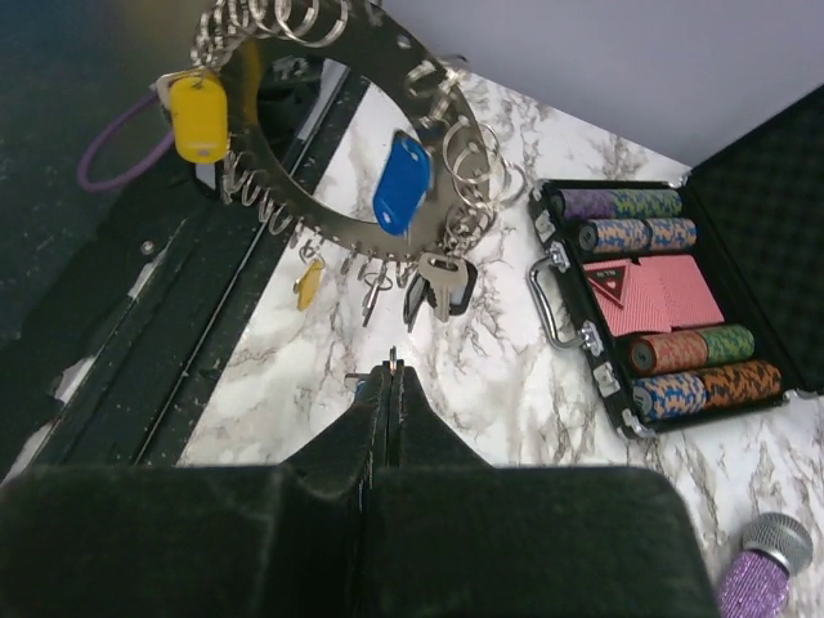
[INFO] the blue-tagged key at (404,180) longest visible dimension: 3.8 centimeters
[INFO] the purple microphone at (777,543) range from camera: 43.1 centimeters
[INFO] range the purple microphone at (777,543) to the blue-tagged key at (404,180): 47.0 centimeters
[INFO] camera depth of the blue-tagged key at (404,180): 18.7 centimeters
